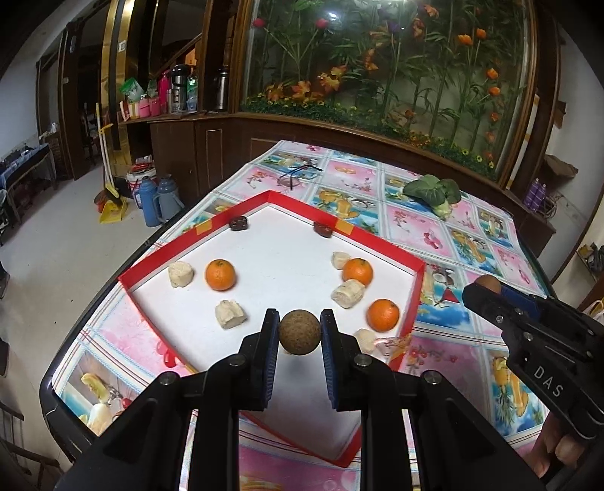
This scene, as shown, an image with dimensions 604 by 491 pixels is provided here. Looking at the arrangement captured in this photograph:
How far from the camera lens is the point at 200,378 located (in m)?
0.070

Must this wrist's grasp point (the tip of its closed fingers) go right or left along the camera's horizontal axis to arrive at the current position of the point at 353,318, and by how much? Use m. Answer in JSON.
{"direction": "right", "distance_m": 0.055}

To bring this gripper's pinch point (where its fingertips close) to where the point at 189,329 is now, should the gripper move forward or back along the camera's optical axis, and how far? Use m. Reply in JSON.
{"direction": "forward", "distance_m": 0.059}

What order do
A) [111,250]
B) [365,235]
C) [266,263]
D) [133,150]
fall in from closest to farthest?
1. [266,263]
2. [365,235]
3. [111,250]
4. [133,150]

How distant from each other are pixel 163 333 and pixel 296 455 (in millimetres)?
155

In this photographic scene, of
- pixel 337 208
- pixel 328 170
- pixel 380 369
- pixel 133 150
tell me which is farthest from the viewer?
pixel 133 150

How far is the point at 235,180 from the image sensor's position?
16.08 inches

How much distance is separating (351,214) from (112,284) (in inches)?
14.67

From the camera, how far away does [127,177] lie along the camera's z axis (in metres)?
1.376

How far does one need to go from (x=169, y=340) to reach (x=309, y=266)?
17.5 centimetres

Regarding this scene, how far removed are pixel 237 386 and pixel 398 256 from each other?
0.278m

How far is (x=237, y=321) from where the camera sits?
19.1 centimetres

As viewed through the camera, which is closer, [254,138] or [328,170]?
[328,170]

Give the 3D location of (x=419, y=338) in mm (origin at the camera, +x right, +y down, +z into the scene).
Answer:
(132, 91, 221)

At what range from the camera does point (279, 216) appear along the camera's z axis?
35.0 centimetres

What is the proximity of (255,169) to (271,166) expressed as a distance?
0.138ft

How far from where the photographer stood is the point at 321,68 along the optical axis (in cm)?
98.1

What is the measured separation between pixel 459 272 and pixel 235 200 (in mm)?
385

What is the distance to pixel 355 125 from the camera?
1.158 m

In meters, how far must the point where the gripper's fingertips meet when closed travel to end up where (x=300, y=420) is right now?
0.094

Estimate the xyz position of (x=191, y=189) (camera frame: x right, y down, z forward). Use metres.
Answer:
(-0.736, -0.451, 1.422)

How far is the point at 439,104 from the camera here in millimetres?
957

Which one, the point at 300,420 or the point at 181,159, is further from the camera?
the point at 181,159

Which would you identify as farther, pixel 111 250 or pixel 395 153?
pixel 111 250

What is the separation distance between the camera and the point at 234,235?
0.979 feet

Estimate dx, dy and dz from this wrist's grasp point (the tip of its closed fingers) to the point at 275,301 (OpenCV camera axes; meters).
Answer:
(-0.023, 0.011, 0.099)

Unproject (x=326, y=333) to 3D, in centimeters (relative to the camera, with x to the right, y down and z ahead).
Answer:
(1.2, 3.3, 9.6)
